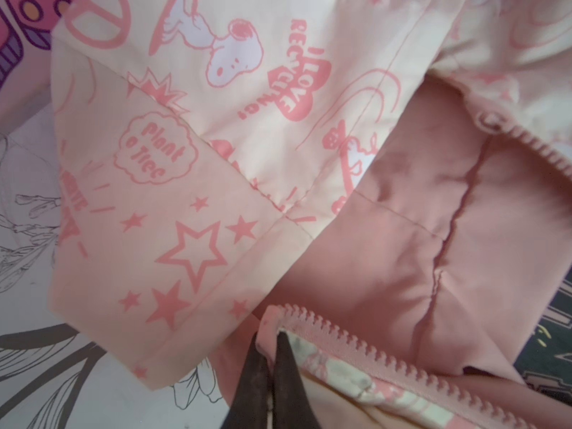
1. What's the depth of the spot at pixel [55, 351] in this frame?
Maybe 0.129 metres.
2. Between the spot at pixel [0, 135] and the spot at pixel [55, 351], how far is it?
Estimated: 0.134 metres.
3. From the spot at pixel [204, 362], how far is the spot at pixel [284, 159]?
roughly 0.108 metres
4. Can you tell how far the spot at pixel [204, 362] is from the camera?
About 0.127 metres from the camera.
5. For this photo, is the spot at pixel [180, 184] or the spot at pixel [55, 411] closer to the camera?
The spot at pixel [180, 184] is closer to the camera.
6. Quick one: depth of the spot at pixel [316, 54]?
That's 0.105 metres.
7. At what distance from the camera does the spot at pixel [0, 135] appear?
It's about 0.144 metres away.
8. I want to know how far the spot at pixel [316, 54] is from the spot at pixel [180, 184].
About 0.080 metres apart.
